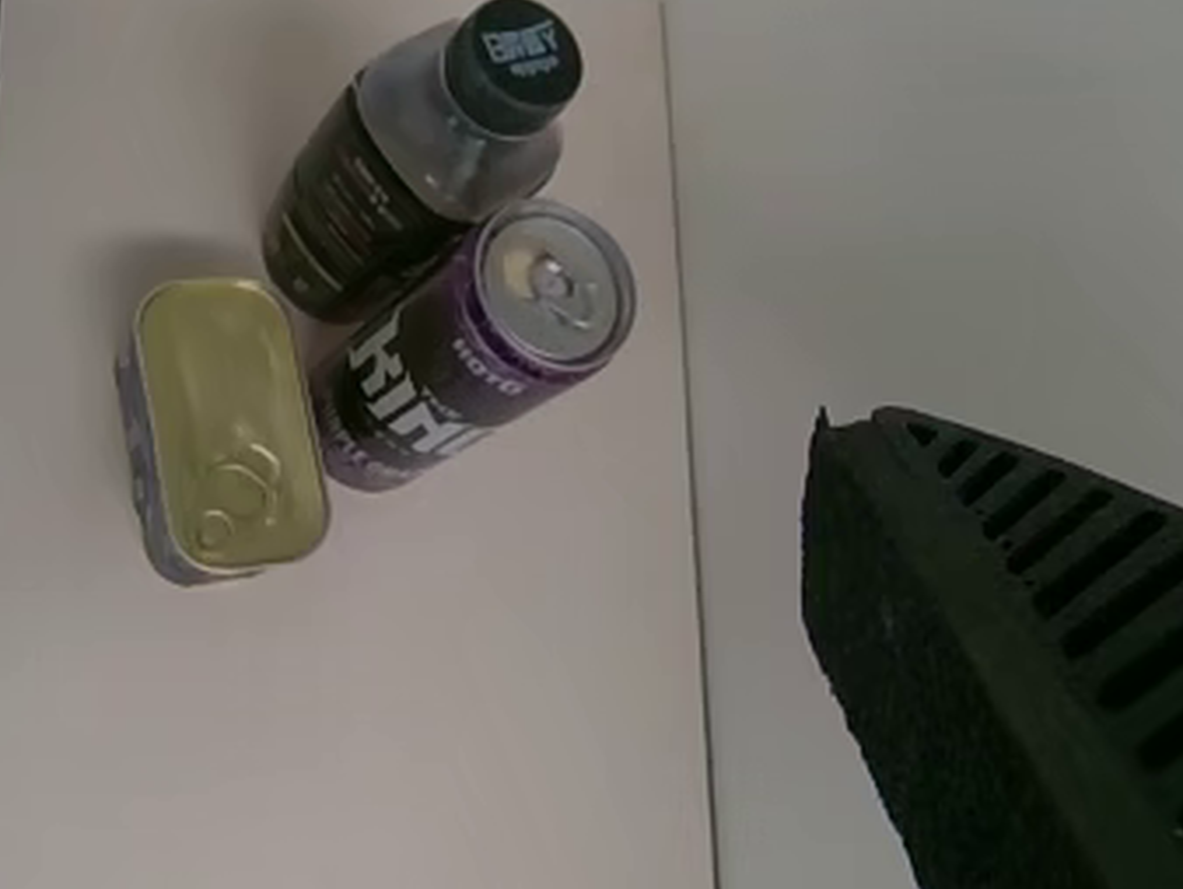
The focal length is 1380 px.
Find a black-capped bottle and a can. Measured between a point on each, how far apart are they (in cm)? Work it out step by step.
Black-capped bottle: pixel (439, 138), depth ≈ 42.9 cm
Can: pixel (530, 306), depth ≈ 40.3 cm
Gap across the image ≈ 6.0 cm
Depth gap = 42.9 - 40.3 = 2.6 cm
Distance = √(gap across the image² + depth gap²) = √(6.0² + 2.6²) = 6.5 cm
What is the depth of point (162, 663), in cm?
47.4
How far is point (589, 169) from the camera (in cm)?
62.2
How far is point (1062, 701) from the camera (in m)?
0.077
